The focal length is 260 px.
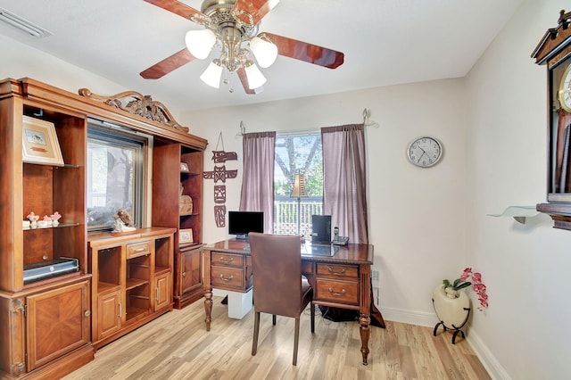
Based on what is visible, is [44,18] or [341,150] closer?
[44,18]

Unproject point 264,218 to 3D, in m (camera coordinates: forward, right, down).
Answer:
(3.28, -0.26, 0.35)

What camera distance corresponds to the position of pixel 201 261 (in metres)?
3.56

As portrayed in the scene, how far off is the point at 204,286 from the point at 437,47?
9.87 feet

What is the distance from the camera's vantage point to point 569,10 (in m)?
1.27

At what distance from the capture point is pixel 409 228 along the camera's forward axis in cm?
283

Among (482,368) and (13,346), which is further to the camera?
(482,368)

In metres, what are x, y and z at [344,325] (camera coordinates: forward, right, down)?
(2.76, 0.62, 1.42)

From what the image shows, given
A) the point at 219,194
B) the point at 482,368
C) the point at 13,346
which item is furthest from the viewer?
the point at 219,194

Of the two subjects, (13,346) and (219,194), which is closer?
(13,346)

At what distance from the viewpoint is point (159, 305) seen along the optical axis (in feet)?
9.50

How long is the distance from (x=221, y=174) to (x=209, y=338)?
1.96 m

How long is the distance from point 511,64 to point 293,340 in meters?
2.80

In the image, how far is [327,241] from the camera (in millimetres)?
2871

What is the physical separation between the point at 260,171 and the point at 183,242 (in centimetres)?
132

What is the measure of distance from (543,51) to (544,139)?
463 millimetres

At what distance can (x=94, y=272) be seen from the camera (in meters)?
2.23

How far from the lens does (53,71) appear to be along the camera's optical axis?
234cm

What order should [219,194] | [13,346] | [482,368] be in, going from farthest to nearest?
[219,194] > [482,368] > [13,346]

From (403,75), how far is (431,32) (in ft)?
2.36

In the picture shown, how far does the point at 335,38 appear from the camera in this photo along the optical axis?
2.04 metres

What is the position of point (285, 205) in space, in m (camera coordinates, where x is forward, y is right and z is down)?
(3.35, 0.01, 0.20)

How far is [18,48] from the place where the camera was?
2.11 m
